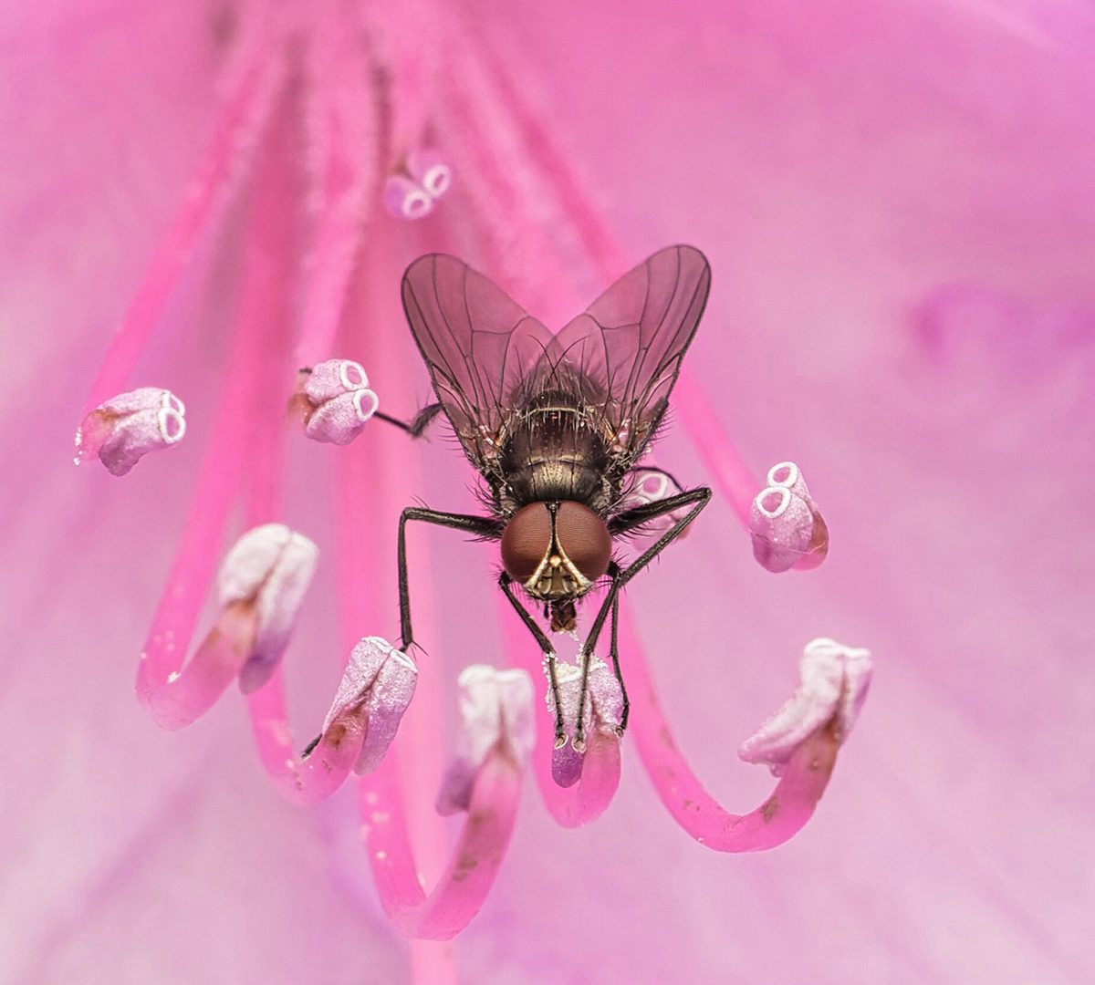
The camera's distance to the fly at pixel (557, 434) comes out to 1.9 in.
From the viewpoint of this photo, the stamen at pixel (215, 499) is 2.0 in away.
The 3D distance between the fly at pixel (557, 434) and the stamen at pixel (215, 499) comes to 0.3 in.
The picture puts pixel (954, 830) at a depth of 2.2 in.
The 3D distance between pixel (71, 743) and pixel (628, 358) comes to 0.5 in.
Measured point to point, pixel (954, 830) and pixel (329, 87) are 0.8 in apart.
